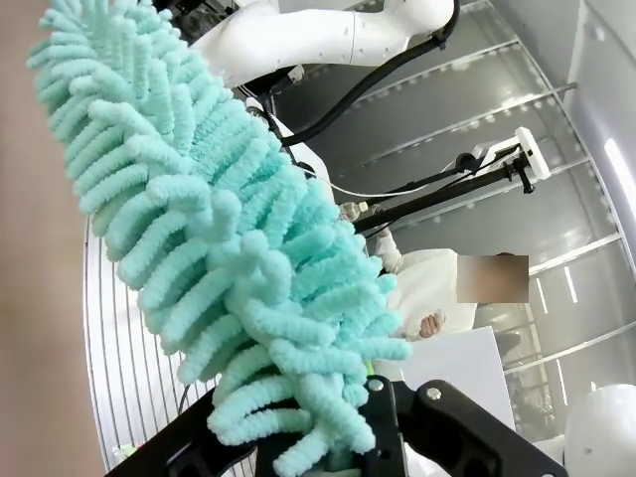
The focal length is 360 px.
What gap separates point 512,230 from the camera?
218.1cm

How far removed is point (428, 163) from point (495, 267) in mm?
1386

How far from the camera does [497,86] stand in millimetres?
2357

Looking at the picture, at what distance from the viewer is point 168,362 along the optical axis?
0.63 metres

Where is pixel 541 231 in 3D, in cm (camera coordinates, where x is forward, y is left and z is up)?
(207.8, -147.5, 8.7)

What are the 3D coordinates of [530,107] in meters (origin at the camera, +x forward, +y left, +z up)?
(2.219, -1.567, 1.011)

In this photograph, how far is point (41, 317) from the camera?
0.32 metres

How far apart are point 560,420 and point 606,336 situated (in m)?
0.63

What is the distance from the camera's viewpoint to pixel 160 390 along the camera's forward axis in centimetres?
58.9

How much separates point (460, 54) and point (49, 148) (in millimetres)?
3022

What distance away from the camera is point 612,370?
1.66m

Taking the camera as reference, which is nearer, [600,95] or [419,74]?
[600,95]

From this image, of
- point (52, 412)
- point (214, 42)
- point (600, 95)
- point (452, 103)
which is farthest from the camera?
point (452, 103)

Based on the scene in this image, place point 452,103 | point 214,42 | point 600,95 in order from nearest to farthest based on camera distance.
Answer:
point 214,42, point 600,95, point 452,103

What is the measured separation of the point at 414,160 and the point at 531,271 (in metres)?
1.19

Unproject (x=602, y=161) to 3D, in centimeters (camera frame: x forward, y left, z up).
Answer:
(189.9, -197.1, 57.4)

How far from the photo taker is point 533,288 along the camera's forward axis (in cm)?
205.3

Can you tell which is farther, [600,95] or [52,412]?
[600,95]

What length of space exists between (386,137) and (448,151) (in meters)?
0.53

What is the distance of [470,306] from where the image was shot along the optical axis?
146.3 cm

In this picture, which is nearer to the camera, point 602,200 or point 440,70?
point 602,200

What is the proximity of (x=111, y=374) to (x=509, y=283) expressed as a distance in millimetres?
1402

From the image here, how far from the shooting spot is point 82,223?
0.41m
